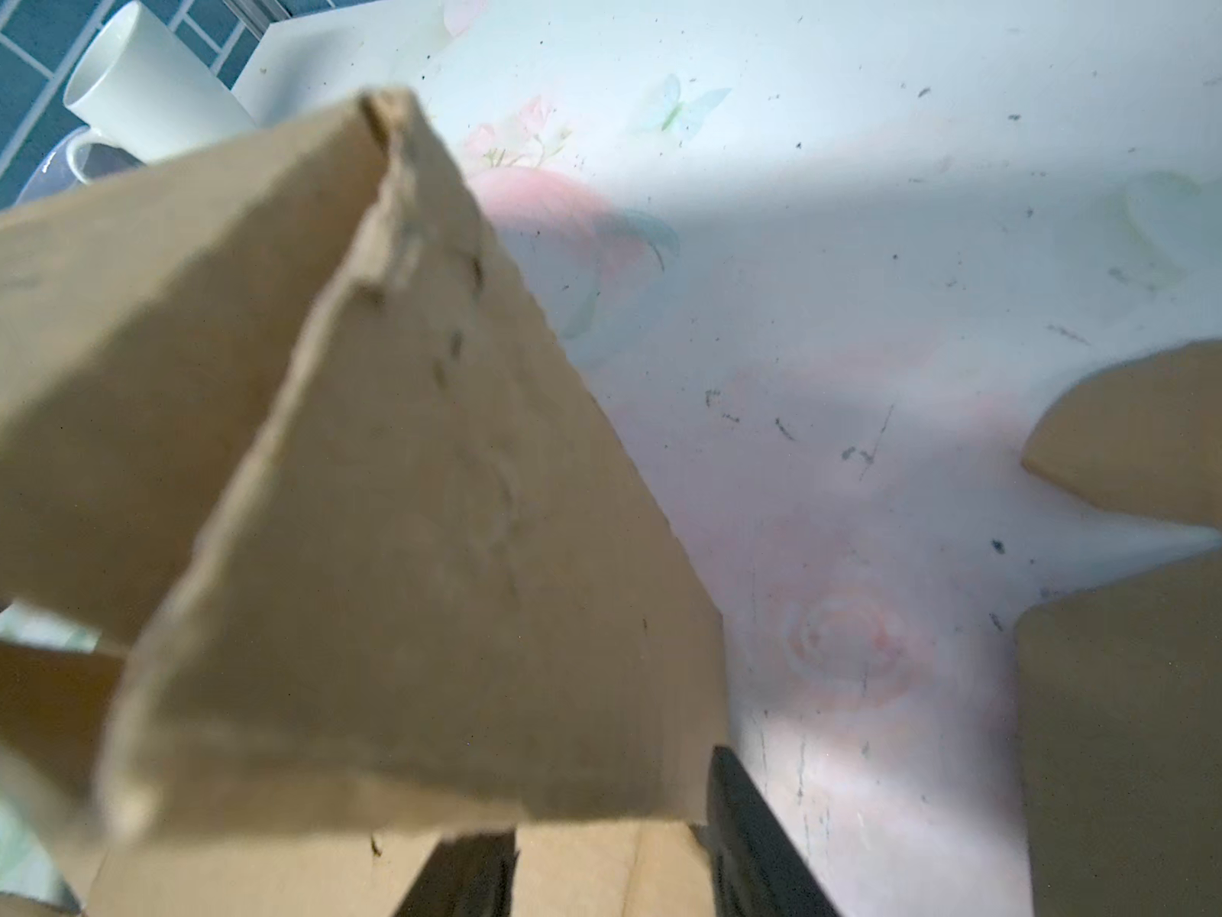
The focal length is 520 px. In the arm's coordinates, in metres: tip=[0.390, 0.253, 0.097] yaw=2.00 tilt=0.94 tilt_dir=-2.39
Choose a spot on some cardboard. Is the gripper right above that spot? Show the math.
Cardboard: at (1168, 666)
Going straight down, the gripper lands at: (702, 749)
Error right in the picture ~ 0.118 m
Error up in the picture ~ 0.017 m
Picture right, in the arm's axes = (cos(yaw), sin(yaw)) = (cos(2.00), sin(2.00)) = (-0.416, 0.909)
Picture up, in the arm's axes = (-sin(yaw), cos(yaw)) = (-0.909, -0.416)
Move = error right * picture right + error up * picture up = 0.118 * (-0.416, 0.909) + 0.017 * (-0.909, -0.416) = (-0.065, 0.100) m
Goal = tip + move = (0.390, 0.253) + (-0.065, 0.100) = (0.325, 0.353) m
Length of the move = sqrt((-0.065)**2 + 0.100**2) = 0.119 m
Lined up (within 0.02 m)? 0.119 >= 0.02, so no
